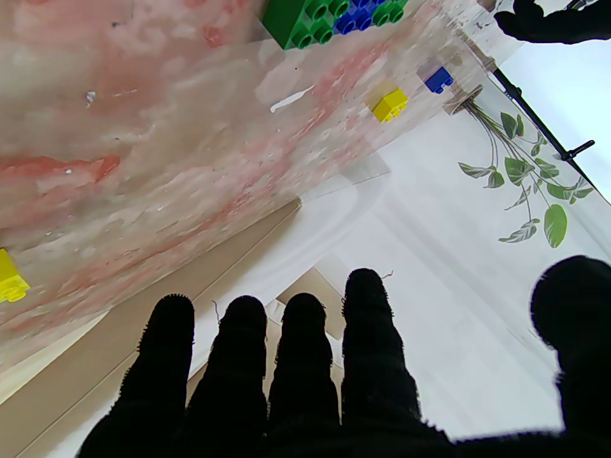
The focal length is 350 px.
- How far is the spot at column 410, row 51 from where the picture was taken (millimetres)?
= 339
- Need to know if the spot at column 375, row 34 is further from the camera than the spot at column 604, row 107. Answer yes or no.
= no
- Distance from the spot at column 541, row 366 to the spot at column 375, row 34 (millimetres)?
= 731
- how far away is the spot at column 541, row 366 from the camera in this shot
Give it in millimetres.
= 692
